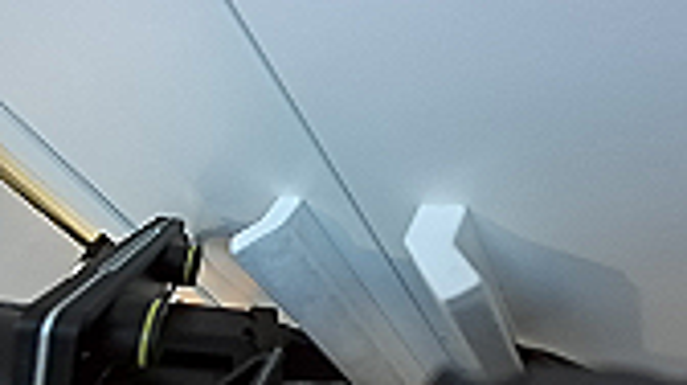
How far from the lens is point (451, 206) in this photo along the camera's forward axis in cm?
9.8
